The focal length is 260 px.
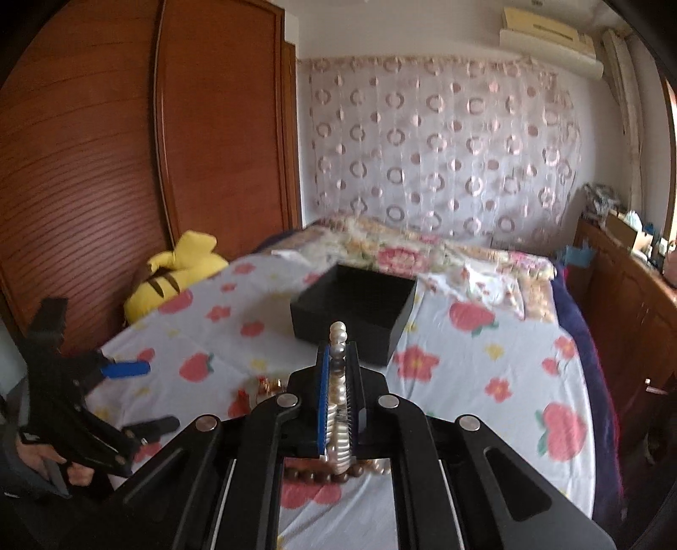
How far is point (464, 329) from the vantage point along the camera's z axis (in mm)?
342

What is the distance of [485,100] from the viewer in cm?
132.6

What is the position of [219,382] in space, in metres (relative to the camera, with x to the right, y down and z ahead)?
(-0.140, 0.116, 0.273)

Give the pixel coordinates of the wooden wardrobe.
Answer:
(127, 148)

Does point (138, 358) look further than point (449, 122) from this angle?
No

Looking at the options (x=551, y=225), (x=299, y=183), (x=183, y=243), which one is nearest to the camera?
(x=183, y=243)

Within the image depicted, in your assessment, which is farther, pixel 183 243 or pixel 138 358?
pixel 183 243

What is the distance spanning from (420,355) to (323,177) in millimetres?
2224

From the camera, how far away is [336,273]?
401 mm

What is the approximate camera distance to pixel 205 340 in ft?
1.103

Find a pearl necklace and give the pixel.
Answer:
[339, 406]

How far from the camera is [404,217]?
210.1cm

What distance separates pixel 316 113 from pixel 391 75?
753 millimetres

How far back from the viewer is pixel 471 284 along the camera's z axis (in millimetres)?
931

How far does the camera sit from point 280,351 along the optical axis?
1.056 ft

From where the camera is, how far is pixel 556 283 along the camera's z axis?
905 mm

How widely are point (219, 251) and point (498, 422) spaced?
114.2 cm

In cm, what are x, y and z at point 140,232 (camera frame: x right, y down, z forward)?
(-70.2, -18.9, 71.9)

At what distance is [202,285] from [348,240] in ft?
2.991
